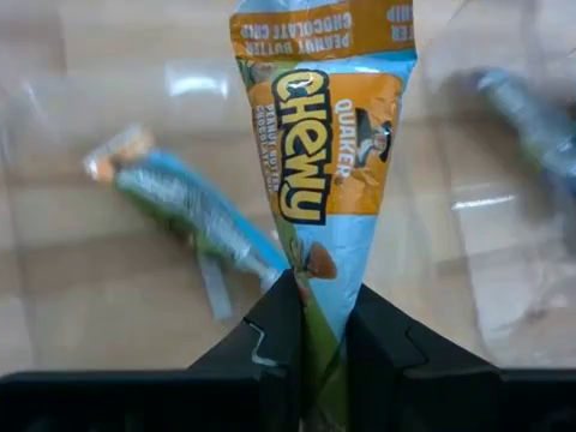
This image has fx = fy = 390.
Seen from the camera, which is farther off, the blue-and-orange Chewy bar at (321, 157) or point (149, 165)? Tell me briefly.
Point (149, 165) is more distant.
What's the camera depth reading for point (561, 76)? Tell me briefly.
About 12.5 in from the camera.
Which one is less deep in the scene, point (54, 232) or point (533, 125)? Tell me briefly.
That's point (54, 232).
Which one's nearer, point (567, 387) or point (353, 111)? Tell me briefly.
That's point (567, 387).
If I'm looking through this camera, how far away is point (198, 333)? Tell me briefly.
7.9 in from the camera.
